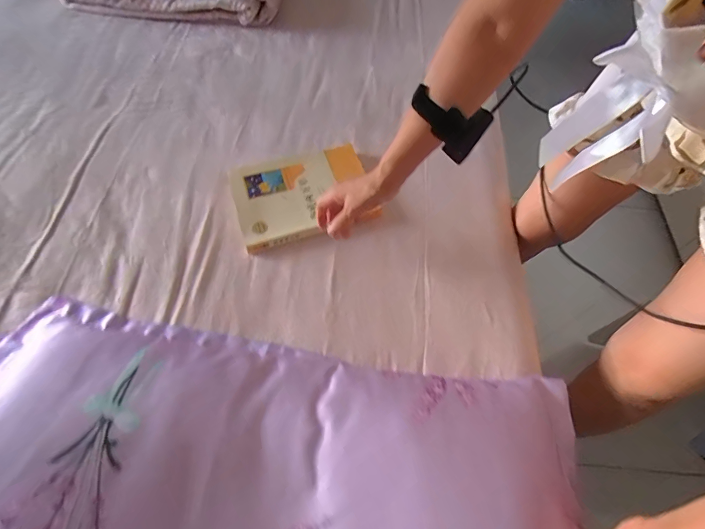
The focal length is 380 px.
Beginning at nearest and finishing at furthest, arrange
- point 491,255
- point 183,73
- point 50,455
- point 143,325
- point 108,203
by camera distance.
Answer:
point 50,455 < point 143,325 < point 491,255 < point 108,203 < point 183,73

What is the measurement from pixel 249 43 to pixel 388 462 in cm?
91.9

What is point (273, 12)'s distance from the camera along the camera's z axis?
36.94 inches

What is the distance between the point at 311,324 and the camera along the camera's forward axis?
1.827ft

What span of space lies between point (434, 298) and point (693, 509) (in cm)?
34.9

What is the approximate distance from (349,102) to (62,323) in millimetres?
641

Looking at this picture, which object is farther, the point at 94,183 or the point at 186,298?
the point at 94,183

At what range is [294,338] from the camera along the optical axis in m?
0.55

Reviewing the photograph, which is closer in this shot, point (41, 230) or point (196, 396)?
point (196, 396)

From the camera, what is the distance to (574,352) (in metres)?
1.07

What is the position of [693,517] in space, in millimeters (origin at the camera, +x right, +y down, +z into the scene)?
(271, 201, 293)

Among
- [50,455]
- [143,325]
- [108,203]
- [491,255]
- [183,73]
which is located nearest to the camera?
[50,455]

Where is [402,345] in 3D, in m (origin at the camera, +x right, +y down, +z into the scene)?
(0.074, 0.118, 0.543)

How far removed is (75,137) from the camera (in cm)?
77.8

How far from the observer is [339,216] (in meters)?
0.53

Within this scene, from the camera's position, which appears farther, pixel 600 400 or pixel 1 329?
pixel 600 400

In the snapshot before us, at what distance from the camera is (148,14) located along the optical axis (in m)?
0.89

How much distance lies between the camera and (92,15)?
2.877ft

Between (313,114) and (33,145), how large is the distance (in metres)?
0.56

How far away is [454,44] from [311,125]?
0.43 meters

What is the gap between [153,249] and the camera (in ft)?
2.01

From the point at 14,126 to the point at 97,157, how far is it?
0.30 m

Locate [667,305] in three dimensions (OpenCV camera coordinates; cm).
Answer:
(41.6, 5.4, 48.9)
